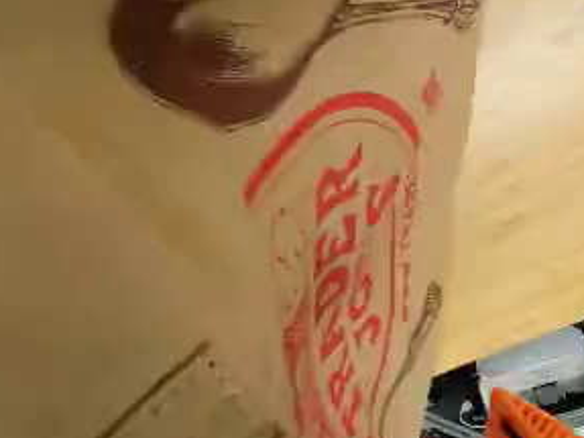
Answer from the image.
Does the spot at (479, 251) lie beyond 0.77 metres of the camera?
No
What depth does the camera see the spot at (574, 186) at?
Roughly 0.332 metres
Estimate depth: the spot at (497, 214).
Roughly 0.346 metres
